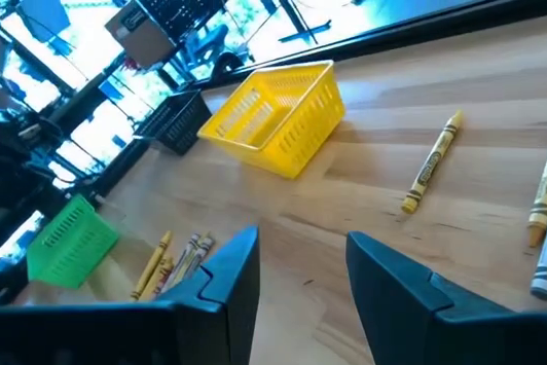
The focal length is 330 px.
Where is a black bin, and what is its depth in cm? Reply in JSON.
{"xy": [173, 124], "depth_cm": 51.6}
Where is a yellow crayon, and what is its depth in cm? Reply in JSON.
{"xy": [412, 199], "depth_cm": 22.1}
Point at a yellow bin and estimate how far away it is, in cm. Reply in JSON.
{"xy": [250, 133], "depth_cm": 42.2}
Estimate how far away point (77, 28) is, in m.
1.905
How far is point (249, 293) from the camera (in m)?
0.079
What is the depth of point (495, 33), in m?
0.289
